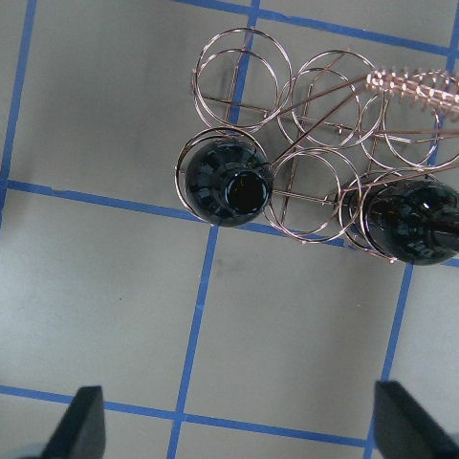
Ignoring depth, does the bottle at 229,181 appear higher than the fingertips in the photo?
Yes
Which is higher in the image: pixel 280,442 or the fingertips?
The fingertips
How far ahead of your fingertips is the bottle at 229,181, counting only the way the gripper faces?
Approx. 10.4 cm
